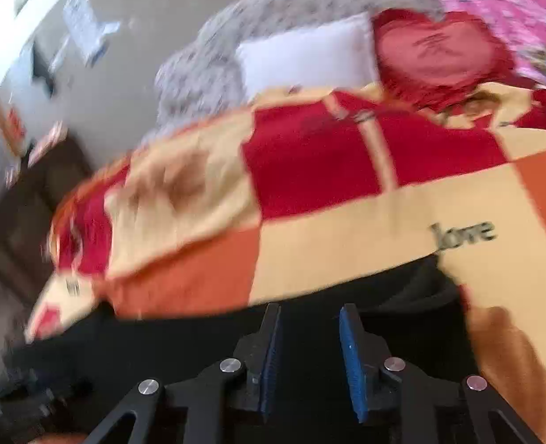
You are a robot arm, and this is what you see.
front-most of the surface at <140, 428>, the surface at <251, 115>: The surface at <140, 428>.
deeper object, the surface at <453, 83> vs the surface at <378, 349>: The surface at <453, 83>.
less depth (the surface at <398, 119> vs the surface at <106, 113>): The surface at <398, 119>.
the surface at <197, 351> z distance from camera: 0.175m.
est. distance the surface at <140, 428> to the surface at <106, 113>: 1.730m.
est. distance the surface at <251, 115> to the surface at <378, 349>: 0.431m.
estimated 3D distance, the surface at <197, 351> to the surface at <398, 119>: 0.267m.
